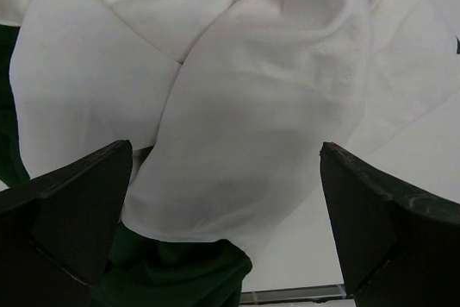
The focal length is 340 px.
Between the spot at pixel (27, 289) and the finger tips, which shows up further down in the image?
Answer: the spot at pixel (27, 289)
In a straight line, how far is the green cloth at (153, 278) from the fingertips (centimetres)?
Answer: 11.8 centimetres
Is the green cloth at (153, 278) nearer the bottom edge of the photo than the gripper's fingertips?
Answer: yes
